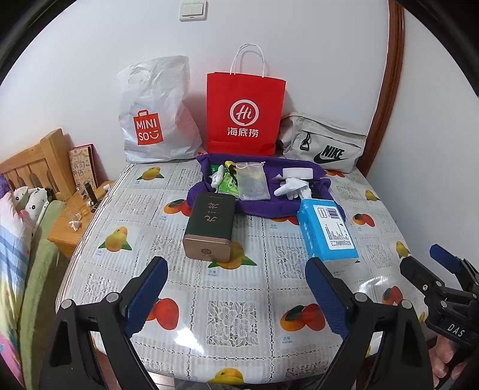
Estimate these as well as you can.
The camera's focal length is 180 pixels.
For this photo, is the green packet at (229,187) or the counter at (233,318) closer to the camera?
The counter
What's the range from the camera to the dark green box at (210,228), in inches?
12.0 in
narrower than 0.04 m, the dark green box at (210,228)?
No
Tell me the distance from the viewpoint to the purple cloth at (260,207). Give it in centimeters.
39.1 cm
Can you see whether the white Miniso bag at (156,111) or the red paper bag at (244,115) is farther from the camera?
The red paper bag
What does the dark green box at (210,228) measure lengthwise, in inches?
5.2 in
